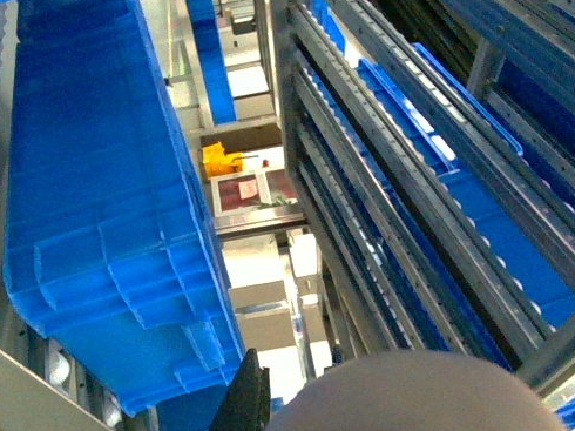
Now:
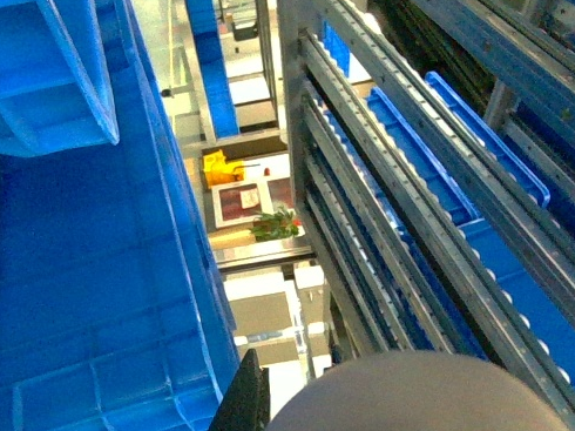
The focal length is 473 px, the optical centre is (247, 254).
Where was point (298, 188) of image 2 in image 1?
[290, 158]
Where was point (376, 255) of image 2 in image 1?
[362, 212]
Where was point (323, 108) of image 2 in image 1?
[312, 76]
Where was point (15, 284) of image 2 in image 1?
[33, 175]
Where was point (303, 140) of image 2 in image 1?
[294, 109]
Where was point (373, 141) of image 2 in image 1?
[355, 95]
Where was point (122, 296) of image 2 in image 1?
[124, 179]
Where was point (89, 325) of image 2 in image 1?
[97, 201]
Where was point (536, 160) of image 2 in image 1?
[516, 127]
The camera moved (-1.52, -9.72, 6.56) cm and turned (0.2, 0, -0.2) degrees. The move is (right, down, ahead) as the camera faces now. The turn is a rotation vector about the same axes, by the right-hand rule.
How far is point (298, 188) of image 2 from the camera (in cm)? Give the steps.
In image 1: (290, 158)
Lens distortion: small
Without the rotation = (290, 158) rotated by (-0.2, 0, 0.2) degrees = (290, 160)
Shift in y = 160 - 188 = -28 px
Pixels from centre = 160 - 254 = -94 px
Depth = (focal length * move down - pixels from centre * move ahead) / shift = (473 * (-9.72) - (-94) * 6.56) / (-28) = (-4597.56 - (-616.64)) / (-28) = -3980.92 / (-28) = 142.2 cm
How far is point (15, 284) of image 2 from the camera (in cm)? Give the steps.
In image 1: (33, 175)
Lens distortion: small
Without the rotation = (33, 175) rotated by (-0.2, 0, 0.2) degrees = (33, 176)
Shift in y = 176 - 284 = -108 px
Pixels from centre = 176 - 254 = -78 px
Depth = (focal length * move down - pixels from centre * move ahead) / shift = (473 * (-9.72) - (-78) * 6.56) / (-108) = (-4597.56 - (-511.68)) / (-108) = -4085.88 / (-108) = 37.8 cm
